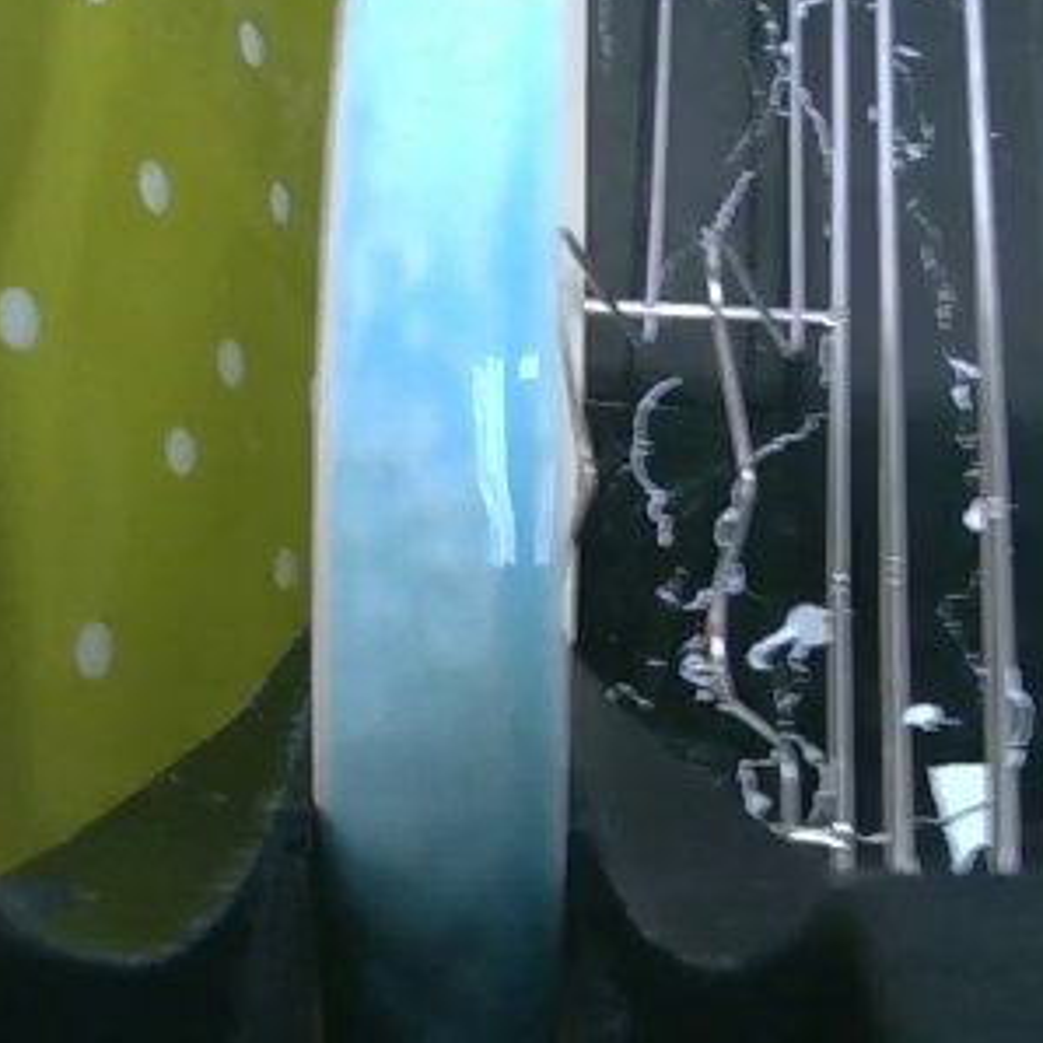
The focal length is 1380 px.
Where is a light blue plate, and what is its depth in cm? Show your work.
Pixel: (442, 446)
Edges: (320, 447), (572, 452)
Apparent size = √((572 − 320)² + (452 − 447)²) = 252 px
Physical size ≈ 1.6 cm
Distance from the camera = focal length × physical size ÷ apparent size = 1380 × 1.6 ÷ 252 = 8.8 cm
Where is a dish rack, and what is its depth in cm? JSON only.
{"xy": [806, 124], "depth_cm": 33.7}
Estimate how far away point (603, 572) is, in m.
0.30
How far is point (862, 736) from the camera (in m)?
0.29
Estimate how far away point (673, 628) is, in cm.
30.1
